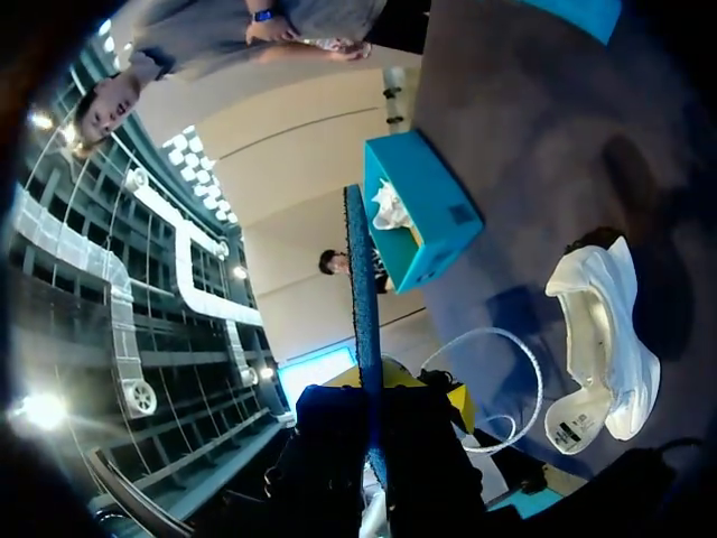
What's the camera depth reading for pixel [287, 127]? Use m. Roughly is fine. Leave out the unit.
1.7
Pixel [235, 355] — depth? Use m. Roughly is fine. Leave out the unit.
5.6
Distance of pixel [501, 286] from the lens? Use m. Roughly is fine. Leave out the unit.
0.4
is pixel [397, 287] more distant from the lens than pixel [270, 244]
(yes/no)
no
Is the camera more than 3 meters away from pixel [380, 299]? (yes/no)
no
